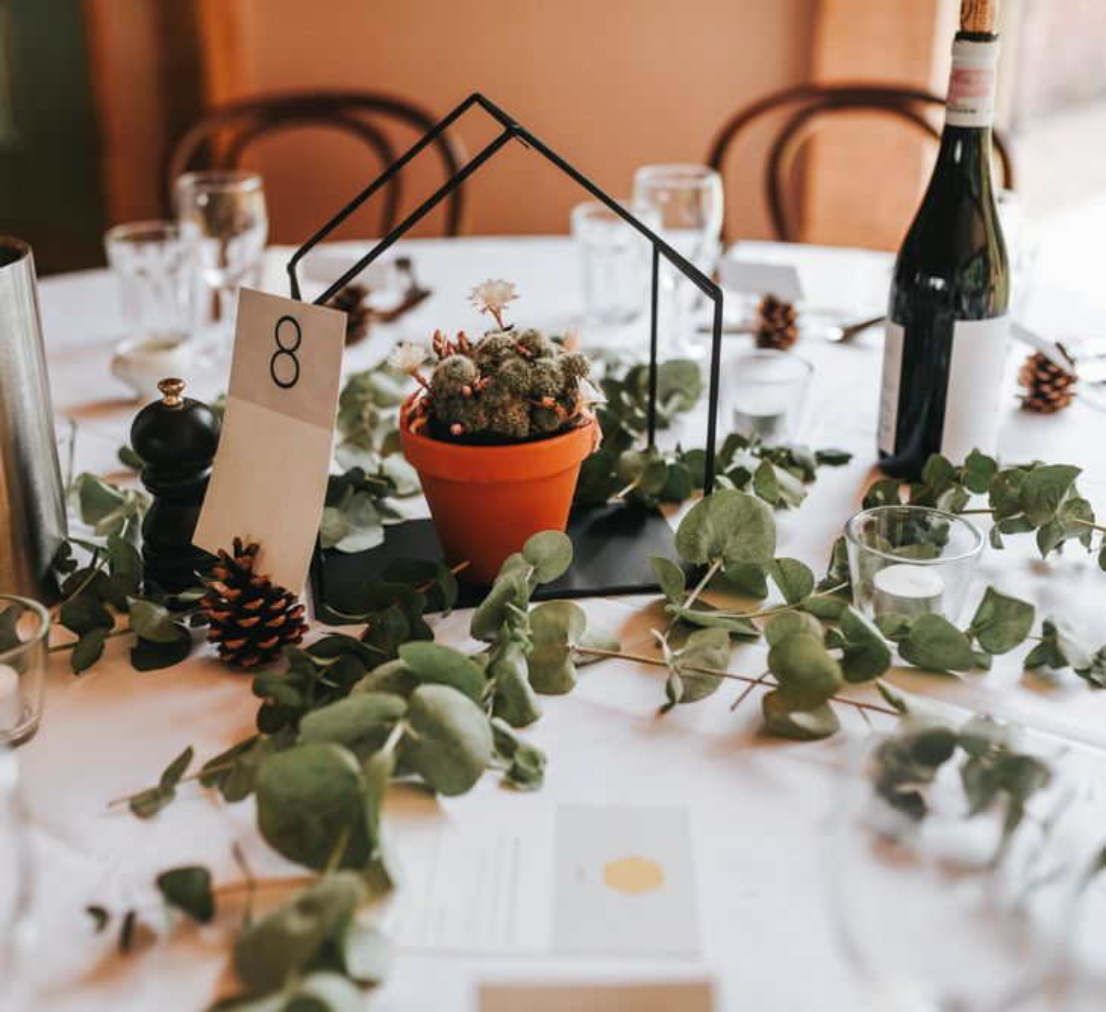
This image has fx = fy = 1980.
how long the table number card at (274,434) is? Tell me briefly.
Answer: Around 5.9 inches, longest side.
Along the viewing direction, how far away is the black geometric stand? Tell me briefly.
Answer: Approximately 46.2 inches.
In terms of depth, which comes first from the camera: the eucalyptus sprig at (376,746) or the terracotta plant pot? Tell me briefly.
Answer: Closer: the eucalyptus sprig
